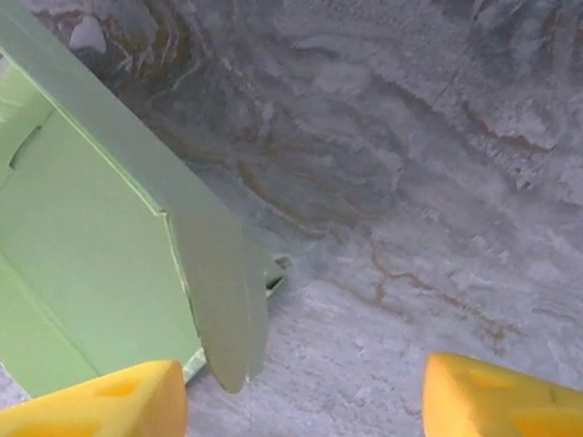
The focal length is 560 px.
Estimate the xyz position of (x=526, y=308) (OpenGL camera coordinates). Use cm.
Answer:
(9.8, -3.7, -23.1)

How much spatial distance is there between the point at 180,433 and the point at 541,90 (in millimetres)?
199

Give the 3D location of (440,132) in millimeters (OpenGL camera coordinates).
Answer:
(64, 37, -236)

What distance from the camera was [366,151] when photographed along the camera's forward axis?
24.5cm

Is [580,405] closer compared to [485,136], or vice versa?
[580,405]

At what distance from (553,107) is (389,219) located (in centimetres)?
8.3

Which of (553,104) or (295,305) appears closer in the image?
(553,104)

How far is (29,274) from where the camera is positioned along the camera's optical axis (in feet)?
0.943

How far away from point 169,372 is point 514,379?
0.051m

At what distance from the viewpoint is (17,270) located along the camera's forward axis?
289mm

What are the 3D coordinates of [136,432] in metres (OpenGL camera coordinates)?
(-0.020, -0.027, -0.072)

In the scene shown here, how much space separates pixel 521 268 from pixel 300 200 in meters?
0.099

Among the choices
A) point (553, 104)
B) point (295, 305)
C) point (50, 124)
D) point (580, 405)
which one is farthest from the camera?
point (50, 124)

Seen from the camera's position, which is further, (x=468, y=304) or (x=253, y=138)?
(x=253, y=138)

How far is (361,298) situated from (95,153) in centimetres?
14.7

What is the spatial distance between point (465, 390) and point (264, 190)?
187 millimetres

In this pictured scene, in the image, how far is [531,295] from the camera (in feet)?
0.756

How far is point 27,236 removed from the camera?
0.287 m

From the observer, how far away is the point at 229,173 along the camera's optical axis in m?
0.261

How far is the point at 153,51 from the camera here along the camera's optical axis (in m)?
0.268

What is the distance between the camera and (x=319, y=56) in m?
0.248

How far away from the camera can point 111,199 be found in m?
0.274

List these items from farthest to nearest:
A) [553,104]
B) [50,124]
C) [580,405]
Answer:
1. [50,124]
2. [553,104]
3. [580,405]
